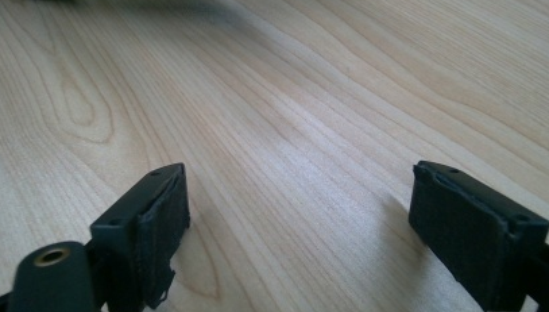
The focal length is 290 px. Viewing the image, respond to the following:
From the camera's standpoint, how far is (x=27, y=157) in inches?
4.49

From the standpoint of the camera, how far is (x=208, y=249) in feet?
0.320

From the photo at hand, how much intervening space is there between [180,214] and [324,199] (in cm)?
5.1

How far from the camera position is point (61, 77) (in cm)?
13.5

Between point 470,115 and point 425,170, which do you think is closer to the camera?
point 425,170

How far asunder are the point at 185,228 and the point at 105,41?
111mm

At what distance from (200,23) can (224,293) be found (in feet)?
0.430

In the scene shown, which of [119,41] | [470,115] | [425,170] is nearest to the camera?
[425,170]

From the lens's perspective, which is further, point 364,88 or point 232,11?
point 232,11

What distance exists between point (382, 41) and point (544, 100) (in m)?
0.075

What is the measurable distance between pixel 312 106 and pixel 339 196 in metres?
0.042

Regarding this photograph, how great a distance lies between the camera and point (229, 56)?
5.60 inches

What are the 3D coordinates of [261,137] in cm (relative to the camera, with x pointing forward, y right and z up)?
(12.0, -0.5, 0.8)

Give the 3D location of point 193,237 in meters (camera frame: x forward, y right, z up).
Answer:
(0.100, -0.028, -0.028)

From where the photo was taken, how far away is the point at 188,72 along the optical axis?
13.7 centimetres

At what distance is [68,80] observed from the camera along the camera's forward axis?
134mm

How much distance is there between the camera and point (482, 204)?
6.4 centimetres

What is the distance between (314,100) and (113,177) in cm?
8.7

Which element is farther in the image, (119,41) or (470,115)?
(119,41)

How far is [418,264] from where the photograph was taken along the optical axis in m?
0.096

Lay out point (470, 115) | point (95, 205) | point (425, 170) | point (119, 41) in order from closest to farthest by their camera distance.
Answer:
1. point (425, 170)
2. point (95, 205)
3. point (470, 115)
4. point (119, 41)

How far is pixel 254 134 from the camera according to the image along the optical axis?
12.0cm

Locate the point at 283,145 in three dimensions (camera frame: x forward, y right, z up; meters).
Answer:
(0.118, 0.004, 0.004)
